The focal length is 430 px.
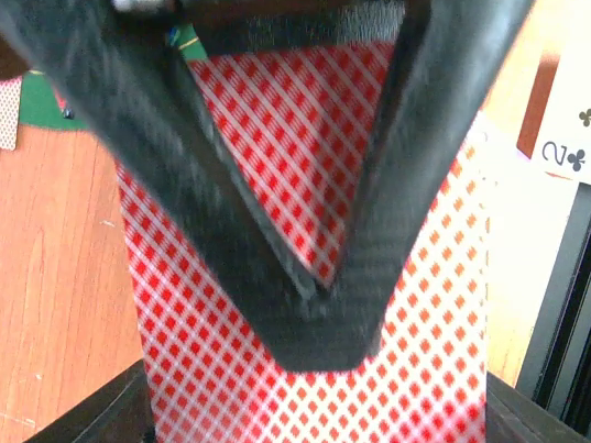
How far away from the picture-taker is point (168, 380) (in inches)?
3.17

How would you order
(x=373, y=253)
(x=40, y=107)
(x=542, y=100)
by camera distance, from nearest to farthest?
(x=373, y=253) → (x=542, y=100) → (x=40, y=107)

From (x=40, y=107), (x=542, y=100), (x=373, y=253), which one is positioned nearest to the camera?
(x=373, y=253)

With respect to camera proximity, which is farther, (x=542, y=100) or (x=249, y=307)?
(x=542, y=100)

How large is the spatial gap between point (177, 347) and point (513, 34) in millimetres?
71

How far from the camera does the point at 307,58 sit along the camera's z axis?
74mm

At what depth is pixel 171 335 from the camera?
0.259ft

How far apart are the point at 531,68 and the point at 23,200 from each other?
339mm

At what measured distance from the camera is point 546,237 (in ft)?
0.752

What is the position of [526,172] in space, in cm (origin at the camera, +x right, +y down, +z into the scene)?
(12.5, -2.7, 22.9)

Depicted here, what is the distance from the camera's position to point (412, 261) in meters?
0.071

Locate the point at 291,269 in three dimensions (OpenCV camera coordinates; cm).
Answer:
(-0.1, 0.7, 6.6)

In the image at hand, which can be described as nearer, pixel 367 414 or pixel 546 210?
pixel 367 414

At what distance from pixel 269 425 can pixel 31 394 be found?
1.043 feet

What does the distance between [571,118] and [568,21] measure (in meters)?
0.050

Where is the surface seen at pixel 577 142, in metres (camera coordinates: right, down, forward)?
(0.149, -0.042, 0.222)

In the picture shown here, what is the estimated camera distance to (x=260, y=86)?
3.00 inches

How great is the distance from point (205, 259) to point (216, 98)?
0.031 metres

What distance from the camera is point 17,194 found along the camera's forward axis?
1.026 ft

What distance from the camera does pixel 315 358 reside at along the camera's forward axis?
0.072 metres

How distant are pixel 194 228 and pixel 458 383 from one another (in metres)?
0.051

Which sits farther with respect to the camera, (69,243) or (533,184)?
(69,243)

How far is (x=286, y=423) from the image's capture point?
3.06 inches
